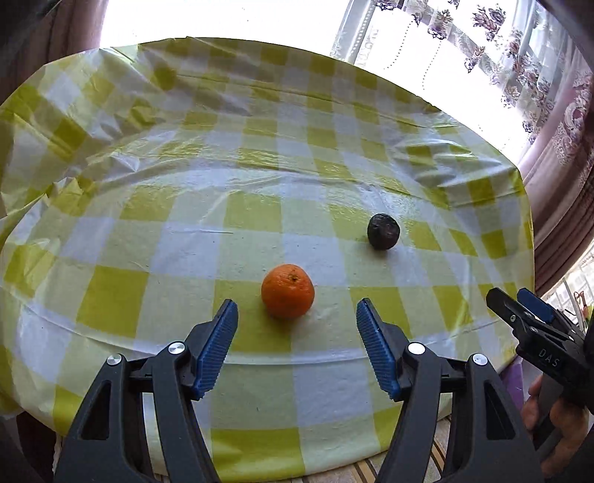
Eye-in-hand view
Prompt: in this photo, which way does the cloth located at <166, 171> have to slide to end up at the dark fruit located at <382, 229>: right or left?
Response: Right

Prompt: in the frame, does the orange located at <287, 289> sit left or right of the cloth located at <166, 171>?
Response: Right

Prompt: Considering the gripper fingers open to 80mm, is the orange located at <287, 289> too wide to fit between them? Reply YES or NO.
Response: NO

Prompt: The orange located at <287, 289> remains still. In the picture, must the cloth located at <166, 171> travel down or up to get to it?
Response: Down

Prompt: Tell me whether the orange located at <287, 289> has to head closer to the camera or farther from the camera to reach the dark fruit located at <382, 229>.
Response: Farther

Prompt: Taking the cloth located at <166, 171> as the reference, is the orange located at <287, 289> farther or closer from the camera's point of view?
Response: Closer

